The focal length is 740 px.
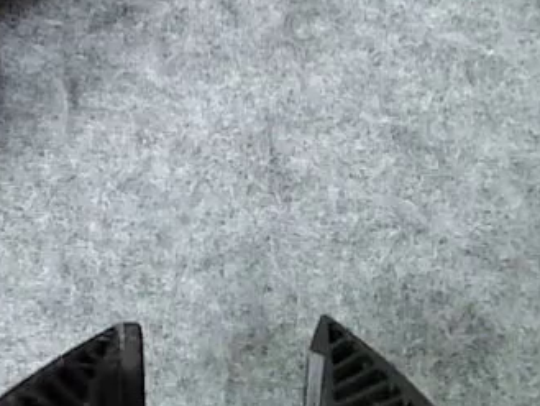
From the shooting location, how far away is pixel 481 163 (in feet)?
0.533

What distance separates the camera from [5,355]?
155mm

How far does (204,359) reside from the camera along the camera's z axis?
153mm

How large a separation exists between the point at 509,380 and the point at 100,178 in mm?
94

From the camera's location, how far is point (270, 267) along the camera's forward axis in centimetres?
15.8

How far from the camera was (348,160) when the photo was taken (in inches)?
6.47

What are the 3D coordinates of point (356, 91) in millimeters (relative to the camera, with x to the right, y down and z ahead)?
(19, -25, 170)

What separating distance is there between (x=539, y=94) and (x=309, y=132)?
48 mm

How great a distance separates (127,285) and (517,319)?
0.078 m

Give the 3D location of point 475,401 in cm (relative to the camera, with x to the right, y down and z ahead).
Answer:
(3.8, 3.7, 14.7)

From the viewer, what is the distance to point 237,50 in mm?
175

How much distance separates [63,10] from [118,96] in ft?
0.094

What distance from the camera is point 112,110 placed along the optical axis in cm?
17.2

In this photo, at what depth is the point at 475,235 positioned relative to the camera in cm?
15.7

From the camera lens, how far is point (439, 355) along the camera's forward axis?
150 mm

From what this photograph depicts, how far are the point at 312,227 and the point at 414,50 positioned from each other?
4.6cm

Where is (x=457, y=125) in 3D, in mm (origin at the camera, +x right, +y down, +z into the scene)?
(39, -16, 165)

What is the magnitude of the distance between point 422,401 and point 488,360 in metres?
0.046
